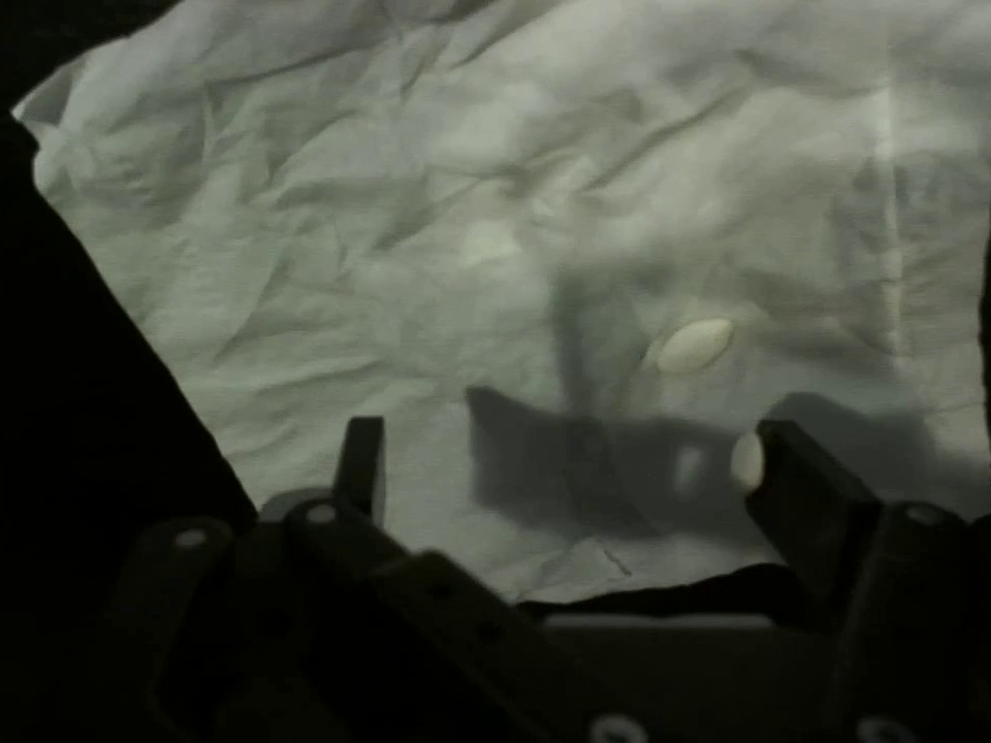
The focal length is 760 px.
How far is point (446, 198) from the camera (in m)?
0.177
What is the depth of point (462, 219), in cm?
18.0
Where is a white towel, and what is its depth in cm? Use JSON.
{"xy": [395, 238], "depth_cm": 18.4}
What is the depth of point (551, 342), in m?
0.194
